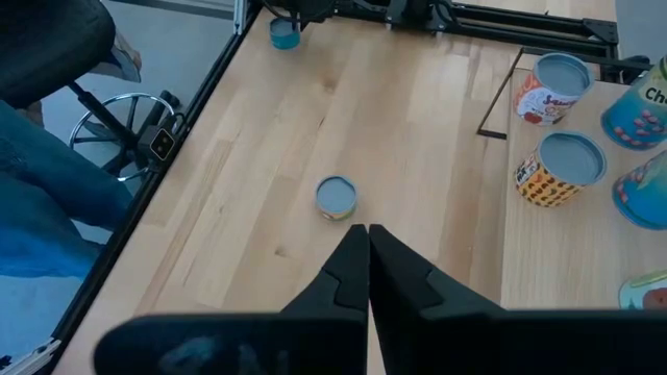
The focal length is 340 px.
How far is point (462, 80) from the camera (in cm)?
64.8
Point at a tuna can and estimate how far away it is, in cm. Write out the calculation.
Position in the image: (337, 191)
Endpoints: (336, 175), (336, 220)
Size in pixels = 220 - 175 = 45 px
Actual size ~ 7.2 cm
Distance from the camera = focal length * actual size / size in pixels = 340 * 7.2 / 45 = 54.4 cm
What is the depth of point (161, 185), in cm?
57.6
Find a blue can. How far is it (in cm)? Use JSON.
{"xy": [636, 118], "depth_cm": 37.1}
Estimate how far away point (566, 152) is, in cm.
34.2
